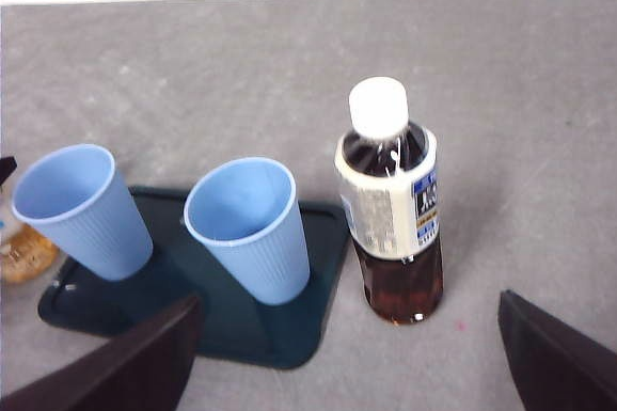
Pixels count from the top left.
Question: Please check if the bottle at column 385, row 159's width goes beyond 0.9 inches.
a: No b: Yes
Answer: b

Question: How long would a straight line from the bottle at column 385, row 159 to the label at column 392, row 218 be?
a: 3.3 inches b: 1.5 inches
Answer: b

Question: please estimate depth for the label at column 392, row 218
a: 2.3 inches b: 11.1 inches c: 1.1 inches d: 5.1 inches
Answer: b

